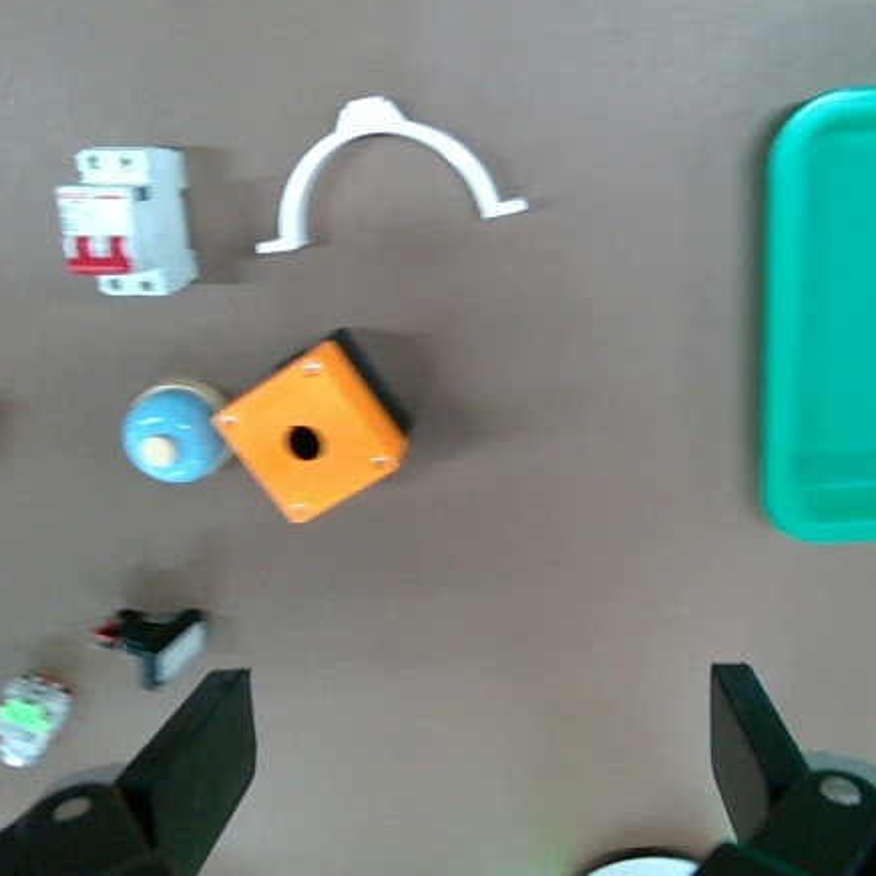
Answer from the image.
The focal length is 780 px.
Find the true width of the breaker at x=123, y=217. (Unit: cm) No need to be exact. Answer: 7 cm
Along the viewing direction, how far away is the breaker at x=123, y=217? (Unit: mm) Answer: 399 mm
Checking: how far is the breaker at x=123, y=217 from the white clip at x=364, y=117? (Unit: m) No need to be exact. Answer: 0.14 m
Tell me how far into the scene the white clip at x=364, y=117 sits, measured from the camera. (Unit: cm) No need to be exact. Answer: 42 cm
